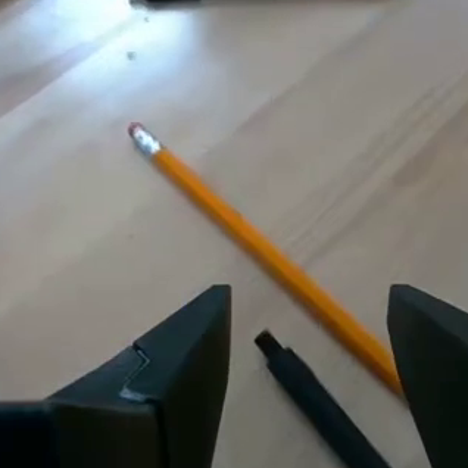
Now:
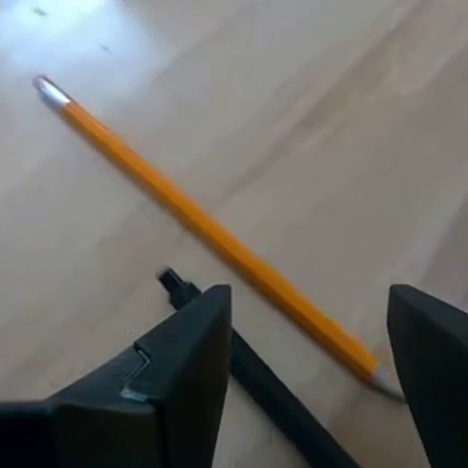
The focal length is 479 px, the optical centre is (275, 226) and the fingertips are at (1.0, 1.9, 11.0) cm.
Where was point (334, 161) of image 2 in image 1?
[432, 219]
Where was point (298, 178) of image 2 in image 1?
[393, 236]
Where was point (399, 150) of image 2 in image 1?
out of view
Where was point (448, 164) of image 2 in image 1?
out of view
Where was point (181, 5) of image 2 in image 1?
[268, 49]
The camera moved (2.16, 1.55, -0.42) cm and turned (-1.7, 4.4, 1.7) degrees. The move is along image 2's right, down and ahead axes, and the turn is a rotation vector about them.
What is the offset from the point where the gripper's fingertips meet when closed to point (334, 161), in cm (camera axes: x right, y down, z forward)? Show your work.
In image 1: (432, 219)
Lens distortion: small
Without the rotation = (432, 219) rotated by (1.7, -4.4, -1.7) degrees = (392, 201)
Disparity in x = 392 − 334 = 58 px
Pixels from centre = 392 − 275 = 117 px
Depth = (focal length × move right − pixels from centre × move ahead) / disparity = (479 × 2.16 − 117 × (-0.42)) / 58 = (1034.64 − (-49.14)) / 58 = 1083.78 / 58 = 18.7 cm
Right of the camera = (x − centre x) × depth / focal length = (334 − 275) × 18.7 / 479 = 2.3 cm
Down from the camera = (y − centre y) × depth / focal length = (161 − 226) × 18.7 / 479 = -2.5 cm
Offset = (right, down, depth) − fingertips = (2.3, -2.5, 18.7) − (1.0, 1.9, 11.0) = (1.3, -4.4, 7.7) cm
Would the fingertips close on that exact spot? no
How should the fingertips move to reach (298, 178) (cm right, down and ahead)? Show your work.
In image 1: (393, 236)
Lens distortion: small
Without the rotation = (393, 236) rotated by (1.7, -4.4, -1.7) degrees = (355, 219)
Disparity in x = 355 − 298 = 57 px
Pixels from centre = 355 − 275 = 80 px
Depth = (focal length × move right − pixels from centre × move ahead) / disparity = (479 × 2.16 − 80 × (-0.42)) / 57 = (1034.64 − (-33.6)) / 57 = 1068.24 / 57 = 18.7 cm
Right of the camera = (x − centre x) × depth / focal length = (298 − 275) × 18.7 / 479 = 0.9 cm
Down from the camera = (y − centre y) × depth / focal length = (178 − 226) × 18.7 / 479 = -1.9 cm
Offset = (right, down, depth) − fingertips = (0.9, -1.9, 18.7) − (1.0, 1.9, 11.0) = (-0.1, -3.8, 7.7) cm
Would the fingertips close on that exact spot? no
